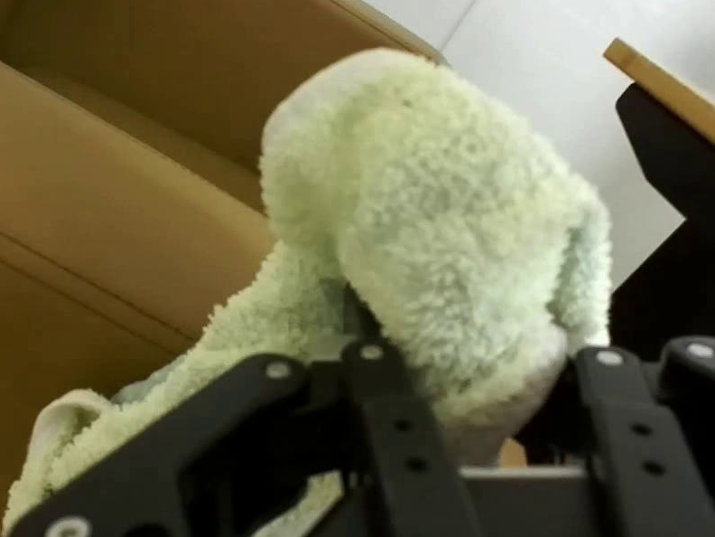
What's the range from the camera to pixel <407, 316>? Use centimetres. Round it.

13

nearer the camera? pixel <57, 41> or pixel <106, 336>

pixel <106, 336>

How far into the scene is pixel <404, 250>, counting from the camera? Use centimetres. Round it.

13

